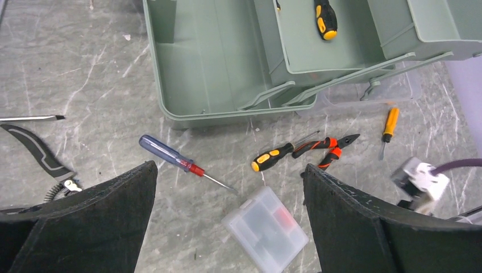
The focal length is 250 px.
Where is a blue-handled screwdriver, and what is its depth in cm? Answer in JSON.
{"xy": [170, 154], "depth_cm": 35.7}
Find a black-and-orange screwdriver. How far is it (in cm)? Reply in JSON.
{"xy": [273, 157], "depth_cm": 39.9}
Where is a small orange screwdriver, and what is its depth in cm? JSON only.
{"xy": [388, 126], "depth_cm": 51.8}
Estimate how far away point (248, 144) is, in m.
0.416
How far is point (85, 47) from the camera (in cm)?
36.4
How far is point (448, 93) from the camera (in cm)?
63.1
